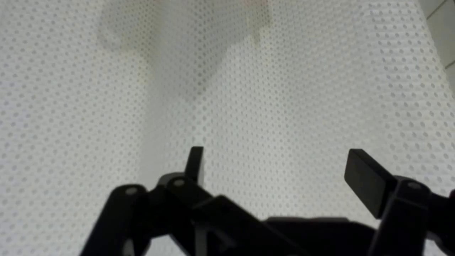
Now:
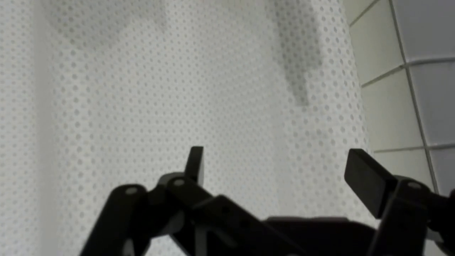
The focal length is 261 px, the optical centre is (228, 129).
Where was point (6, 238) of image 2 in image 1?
out of view
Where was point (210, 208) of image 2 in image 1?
on the gripper
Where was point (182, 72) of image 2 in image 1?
hidden
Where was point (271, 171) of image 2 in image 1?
out of view
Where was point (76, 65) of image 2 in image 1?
hidden
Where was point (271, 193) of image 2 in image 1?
out of view
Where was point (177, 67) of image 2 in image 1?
hidden
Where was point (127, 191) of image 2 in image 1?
on the gripper
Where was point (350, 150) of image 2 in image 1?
on the gripper
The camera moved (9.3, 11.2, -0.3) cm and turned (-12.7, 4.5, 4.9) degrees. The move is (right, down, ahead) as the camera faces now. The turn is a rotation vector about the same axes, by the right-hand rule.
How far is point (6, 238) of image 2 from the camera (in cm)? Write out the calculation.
Match in image 1: out of view, so can't triangulate
Estimated depth: about 26.1 cm
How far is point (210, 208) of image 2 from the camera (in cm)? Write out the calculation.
Match in image 1: it moves with the camera, so can't triangulate
Estimated depth: about 8.9 cm
